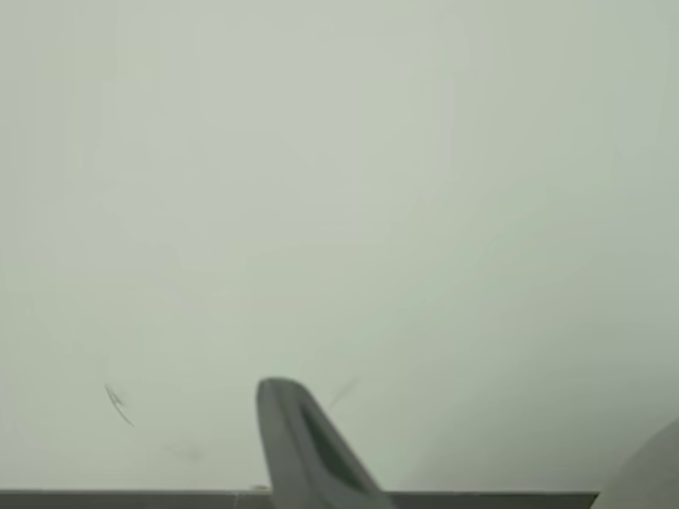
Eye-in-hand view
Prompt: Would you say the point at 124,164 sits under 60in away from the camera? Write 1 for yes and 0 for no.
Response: 1

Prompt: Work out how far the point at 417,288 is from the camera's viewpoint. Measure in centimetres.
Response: Estimated at 83.8cm.

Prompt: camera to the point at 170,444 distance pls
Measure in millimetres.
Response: I'd say 816mm.

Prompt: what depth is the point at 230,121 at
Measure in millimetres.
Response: It's 695mm away.

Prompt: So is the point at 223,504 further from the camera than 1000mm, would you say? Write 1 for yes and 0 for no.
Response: 0

